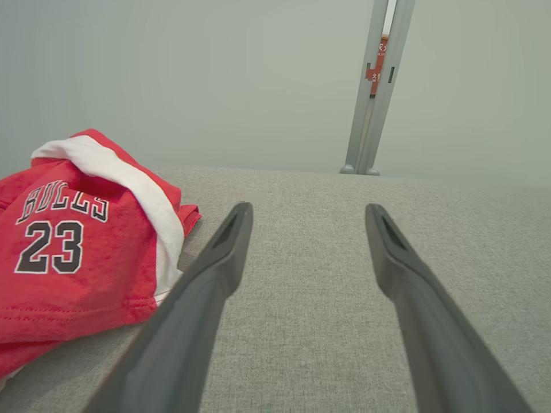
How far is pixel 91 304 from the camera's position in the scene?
0.180 m

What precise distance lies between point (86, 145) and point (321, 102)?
1.802ft

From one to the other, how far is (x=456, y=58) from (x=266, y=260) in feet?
2.135

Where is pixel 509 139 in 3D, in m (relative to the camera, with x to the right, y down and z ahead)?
(0.628, -0.180, 0.680)

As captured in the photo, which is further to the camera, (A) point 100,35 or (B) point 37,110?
(B) point 37,110

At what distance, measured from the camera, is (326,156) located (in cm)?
74.4

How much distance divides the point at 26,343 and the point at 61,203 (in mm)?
82

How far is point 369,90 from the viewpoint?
64.6cm

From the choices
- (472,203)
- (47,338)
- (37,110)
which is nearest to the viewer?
(47,338)

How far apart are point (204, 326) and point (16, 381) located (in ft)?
0.672

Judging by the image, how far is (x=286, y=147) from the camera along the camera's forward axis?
732mm

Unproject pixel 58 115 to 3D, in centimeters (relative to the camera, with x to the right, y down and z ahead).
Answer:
(-52.4, -22.2, 70.4)

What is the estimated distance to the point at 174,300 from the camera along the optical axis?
7.0 centimetres

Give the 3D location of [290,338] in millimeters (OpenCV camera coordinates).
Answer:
(11, 97, 209)

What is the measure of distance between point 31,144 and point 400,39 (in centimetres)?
93.7

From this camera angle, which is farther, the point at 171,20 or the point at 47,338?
the point at 171,20

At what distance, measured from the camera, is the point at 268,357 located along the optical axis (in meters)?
0.198

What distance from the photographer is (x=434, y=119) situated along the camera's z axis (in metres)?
0.663

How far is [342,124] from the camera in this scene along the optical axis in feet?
2.274

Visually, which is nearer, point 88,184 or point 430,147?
point 88,184

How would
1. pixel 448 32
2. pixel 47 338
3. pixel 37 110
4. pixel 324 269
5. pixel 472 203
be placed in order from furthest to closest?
pixel 37 110 → pixel 448 32 → pixel 472 203 → pixel 324 269 → pixel 47 338

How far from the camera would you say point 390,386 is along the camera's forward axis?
18.2cm

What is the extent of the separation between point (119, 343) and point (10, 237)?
97 millimetres
